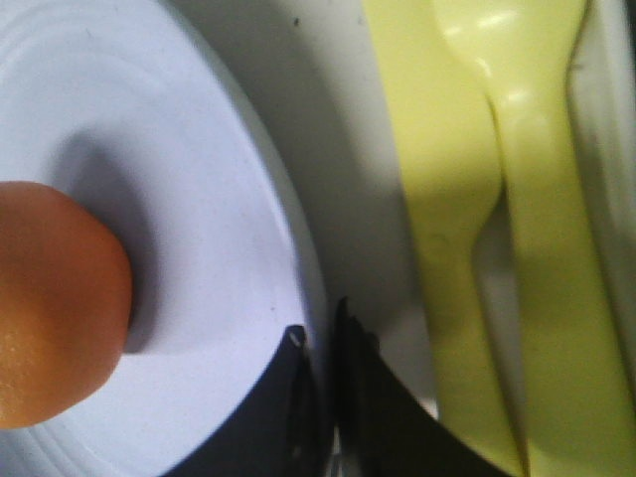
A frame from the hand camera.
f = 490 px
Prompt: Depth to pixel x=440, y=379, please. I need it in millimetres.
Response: 112

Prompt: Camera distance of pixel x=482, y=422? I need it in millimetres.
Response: 107

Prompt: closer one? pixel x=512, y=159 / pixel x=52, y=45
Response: pixel x=512, y=159

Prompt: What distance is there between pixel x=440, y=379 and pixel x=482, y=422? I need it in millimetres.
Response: 12

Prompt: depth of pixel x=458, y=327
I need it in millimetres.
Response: 106

